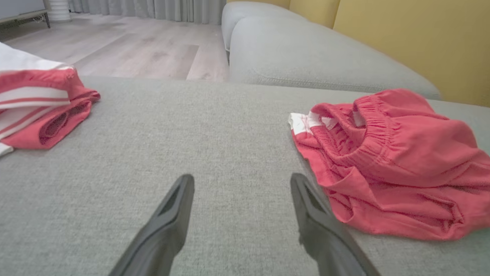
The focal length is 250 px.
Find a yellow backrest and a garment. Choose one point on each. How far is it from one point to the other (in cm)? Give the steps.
Yellow backrest: pixel (466, 24), depth ≈ 63.7 cm
Garment: pixel (414, 185), depth ≈ 17.9 cm
Gap across the image ≈ 63.0 cm
Depth gap = 63.7 − 17.9 = 45.8 cm
Straight-line distance = √(gap across the image² + depth gap²) = √(63.0² + 45.8²) = 77.9 cm
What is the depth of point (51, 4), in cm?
236.2
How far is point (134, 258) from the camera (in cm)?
6.8
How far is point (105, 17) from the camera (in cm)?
295.3
